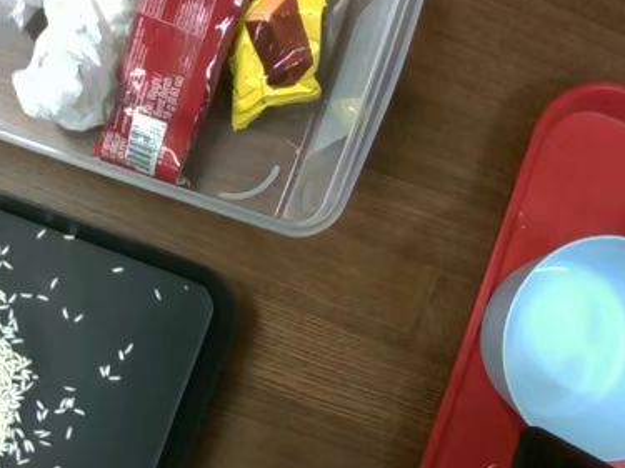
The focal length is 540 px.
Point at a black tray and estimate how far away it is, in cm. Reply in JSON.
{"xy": [125, 453], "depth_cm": 29.8}
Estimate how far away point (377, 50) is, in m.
0.237
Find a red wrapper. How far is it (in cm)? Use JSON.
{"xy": [189, 17], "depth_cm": 25.8}
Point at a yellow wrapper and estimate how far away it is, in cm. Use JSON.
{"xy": [280, 30], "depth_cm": 26.7}
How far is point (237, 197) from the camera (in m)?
0.307
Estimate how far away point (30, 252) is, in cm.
29.4
